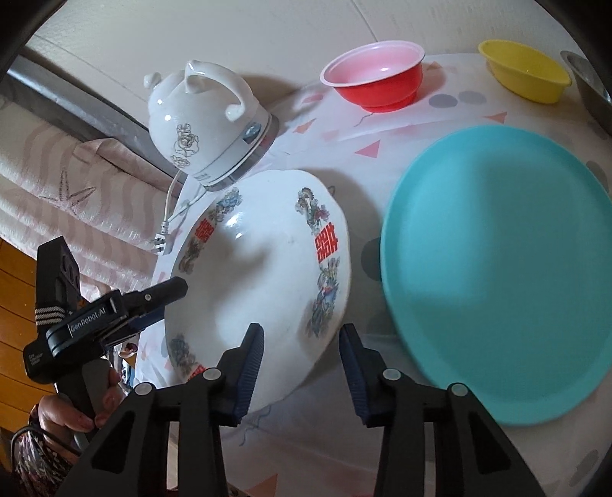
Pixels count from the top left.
I'd like the distance from the camera to the teal plate @ (497, 275). Give it in inches. No need to be exact. Answer: 4 inches or so.
Which is the more faraway one, point (363, 219) or point (171, 230)? Answer: I think point (171, 230).
Which object, the red bowl @ (375, 80) or point (252, 202), has more distance to the camera? Answer: Point (252, 202) is farther.
Figure out whether point (486, 210) or point (414, 451) is nearer the camera. Answer: The nearer one is point (414, 451).
I want to know how far point (488, 236) is from the camera. Give it in inches. No need to be exact. Answer: 4 inches.
